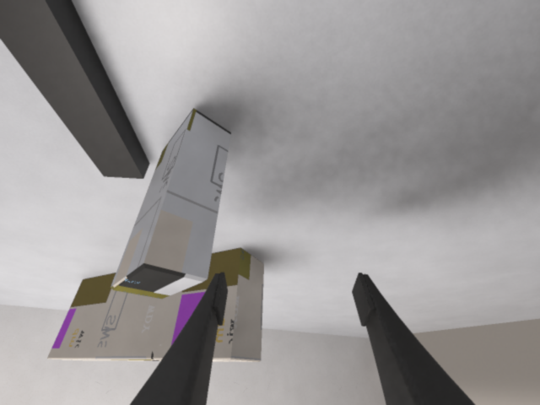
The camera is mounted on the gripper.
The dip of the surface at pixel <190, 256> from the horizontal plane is 90 deg.
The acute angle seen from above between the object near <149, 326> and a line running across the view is 27 deg.
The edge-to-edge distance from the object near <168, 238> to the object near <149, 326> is 4 inches.
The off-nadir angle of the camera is 56 deg.
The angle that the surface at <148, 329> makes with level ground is 90 deg.
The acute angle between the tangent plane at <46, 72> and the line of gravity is 90 deg.
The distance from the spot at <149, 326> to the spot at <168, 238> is 7 inches.
